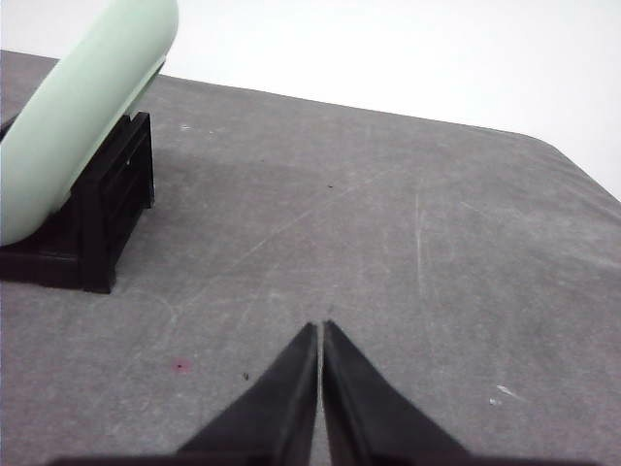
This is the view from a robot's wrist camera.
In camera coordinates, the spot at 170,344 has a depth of 10.1 in.
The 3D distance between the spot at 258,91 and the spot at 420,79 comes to 9.8 in.
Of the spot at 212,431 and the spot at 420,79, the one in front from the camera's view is the spot at 212,431.
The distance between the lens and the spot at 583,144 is 28.3 in.
